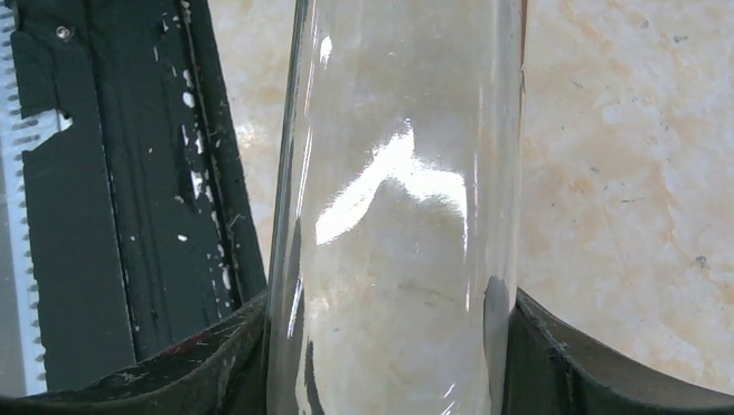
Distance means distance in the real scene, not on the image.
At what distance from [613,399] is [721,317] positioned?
28.5 centimetres

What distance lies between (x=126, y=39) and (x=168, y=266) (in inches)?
6.48

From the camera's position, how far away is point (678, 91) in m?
0.309

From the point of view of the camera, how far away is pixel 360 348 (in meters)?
0.105

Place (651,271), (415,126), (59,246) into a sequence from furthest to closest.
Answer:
(59,246) > (651,271) > (415,126)

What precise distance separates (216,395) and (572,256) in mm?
262

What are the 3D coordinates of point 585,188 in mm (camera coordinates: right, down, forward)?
(140, -12, 299)

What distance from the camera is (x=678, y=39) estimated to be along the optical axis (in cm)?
31.7

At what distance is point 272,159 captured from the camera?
32.4 cm

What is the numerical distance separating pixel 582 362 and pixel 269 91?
0.971 feet

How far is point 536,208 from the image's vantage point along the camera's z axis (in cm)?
29.9

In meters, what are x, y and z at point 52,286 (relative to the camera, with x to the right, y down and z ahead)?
(-0.191, 0.049, 0.309)

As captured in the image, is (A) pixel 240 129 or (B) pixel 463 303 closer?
(B) pixel 463 303

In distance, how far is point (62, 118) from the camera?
13.26 inches

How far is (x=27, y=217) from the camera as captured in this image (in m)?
0.322

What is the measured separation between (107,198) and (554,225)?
283 mm

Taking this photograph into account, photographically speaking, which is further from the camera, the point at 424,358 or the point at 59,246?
the point at 59,246

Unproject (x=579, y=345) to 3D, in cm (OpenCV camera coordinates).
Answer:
(4.1, 2.6, 8.9)

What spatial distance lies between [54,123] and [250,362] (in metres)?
0.317

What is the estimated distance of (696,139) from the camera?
30.0cm

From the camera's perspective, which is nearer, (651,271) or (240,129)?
(651,271)

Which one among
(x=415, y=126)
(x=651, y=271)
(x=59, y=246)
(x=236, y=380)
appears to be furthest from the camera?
(x=59, y=246)

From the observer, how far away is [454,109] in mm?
117
